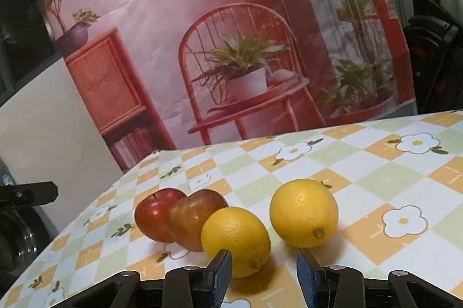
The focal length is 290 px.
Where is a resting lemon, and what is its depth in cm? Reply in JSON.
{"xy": [232, 228], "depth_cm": 22.1}
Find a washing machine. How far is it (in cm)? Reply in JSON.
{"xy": [23, 228], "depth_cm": 98.9}
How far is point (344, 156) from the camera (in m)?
0.358
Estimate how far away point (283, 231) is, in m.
0.224
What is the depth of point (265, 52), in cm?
90.9
